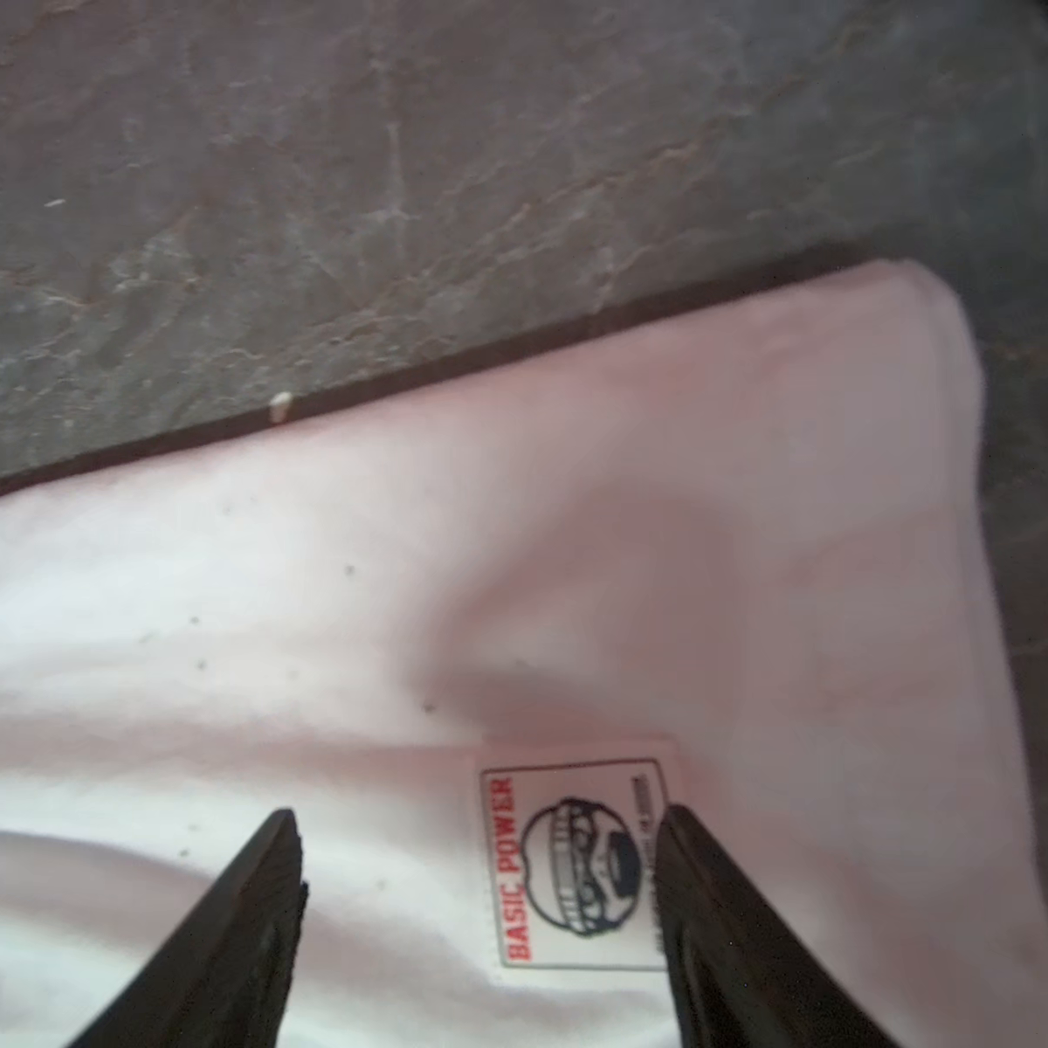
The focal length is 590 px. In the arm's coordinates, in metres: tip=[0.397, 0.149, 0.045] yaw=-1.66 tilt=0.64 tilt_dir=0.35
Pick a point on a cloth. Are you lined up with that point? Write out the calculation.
Cloth: pixel (278, 561)
Going straight down, the gripper lands at: (503, 790)
Offset right in the picture ~ -0.052 m
Offset up in the picture ~ 0.044 m
Picture right, in the arm's axes = (cos(yaw), sin(yaw)) = (cos(-1.66), sin(-1.66)) = (-0.089, -0.996)
Picture up, in the arm's axes = (-sin(yaw), cos(yaw)) = (0.996, -0.089)
Move = offset right * picture right + offset up * picture up = -0.052 * (-0.089, -0.996) + 0.044 * (0.996, -0.089) = (0.048, 0.048) m
Goal = tip + move = (0.397, 0.149) + (0.048, 0.048) = (0.445, 0.197) m
Length of the move = sqrt(0.048**2 + 0.048**2) = 0.068 m
Lined up (within 0.02 m)? 0.068 >= 0.02, so no
